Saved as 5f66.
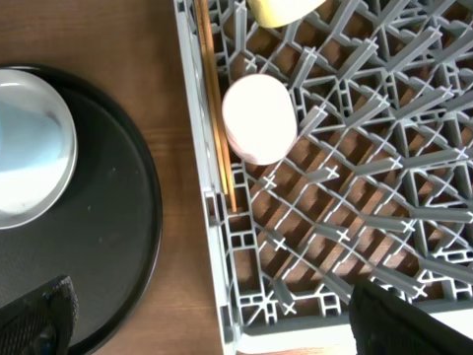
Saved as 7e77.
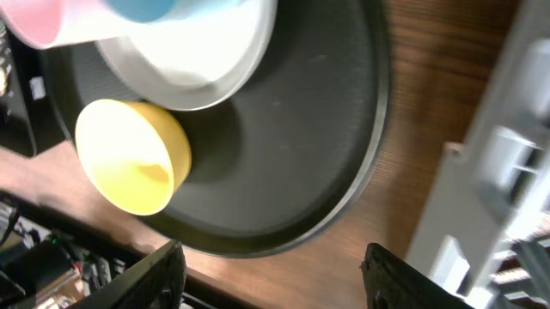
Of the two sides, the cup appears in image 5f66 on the left.
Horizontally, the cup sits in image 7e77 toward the left.
